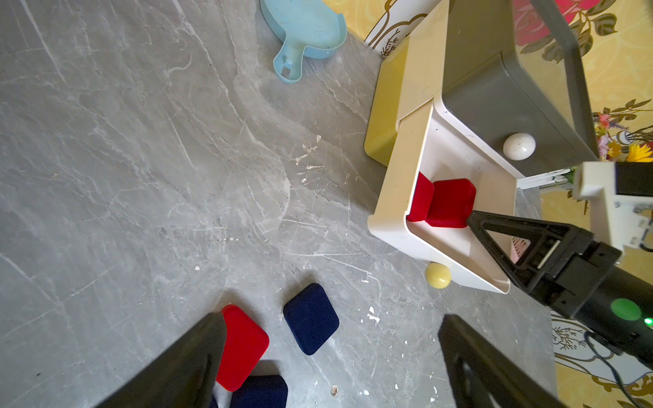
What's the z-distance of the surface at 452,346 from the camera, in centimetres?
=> Roughly 8.6 centimeters from the viewpoint.
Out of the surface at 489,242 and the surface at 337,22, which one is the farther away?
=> The surface at 337,22 is further away.
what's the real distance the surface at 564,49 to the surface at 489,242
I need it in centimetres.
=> Just about 32.4 centimeters.
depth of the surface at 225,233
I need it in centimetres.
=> Depth: 25.7 centimeters.
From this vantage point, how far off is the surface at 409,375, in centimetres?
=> Somewhere near 34.5 centimeters.
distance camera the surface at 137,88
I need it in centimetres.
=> It's 24.1 centimeters away.
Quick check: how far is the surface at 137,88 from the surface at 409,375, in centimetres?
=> It's about 49.7 centimeters.
